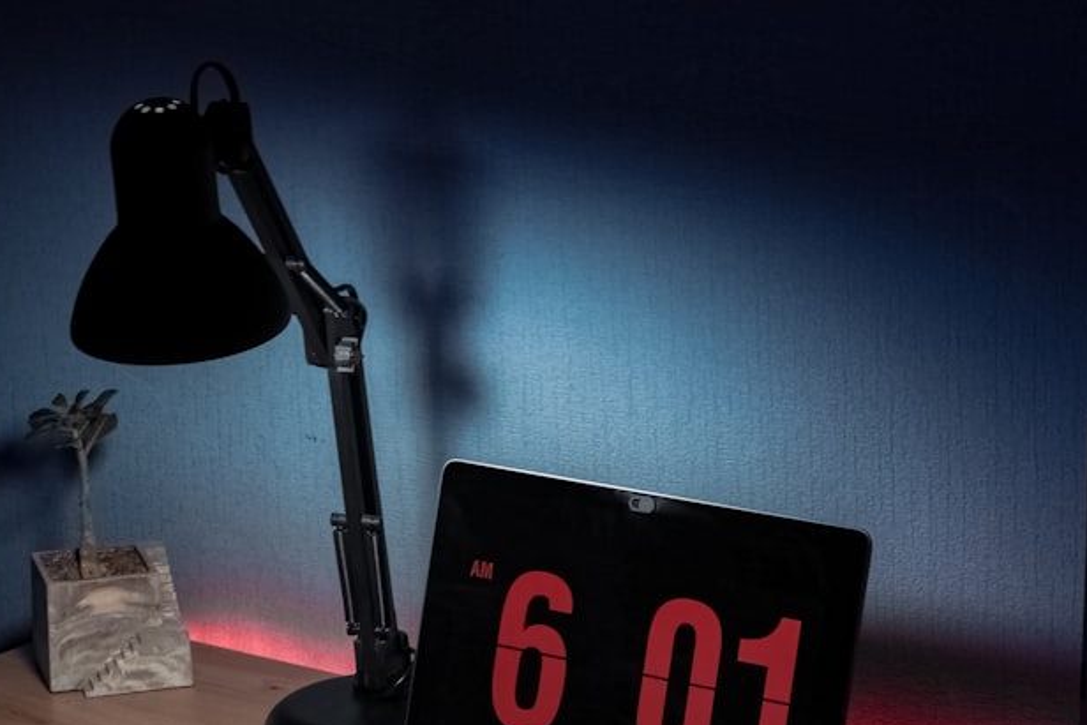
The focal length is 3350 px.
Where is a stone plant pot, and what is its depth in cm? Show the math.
Position in the image: (108, 623)
Edge pixels: (30, 588), (193, 664)
Size in the image = sqrt((193 - 30)^2 + (664 - 588)^2) = 180 px
Physical size ≈ 11.6 cm
Distance from the camera = focal length * physical size / size in the image = 3350 * 11.6 / 180 = 215.9 cm
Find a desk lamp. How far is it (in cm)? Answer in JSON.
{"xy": [237, 311], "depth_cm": 189.1}
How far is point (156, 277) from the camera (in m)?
1.867
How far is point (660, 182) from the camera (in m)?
1.992
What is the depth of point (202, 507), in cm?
228.0
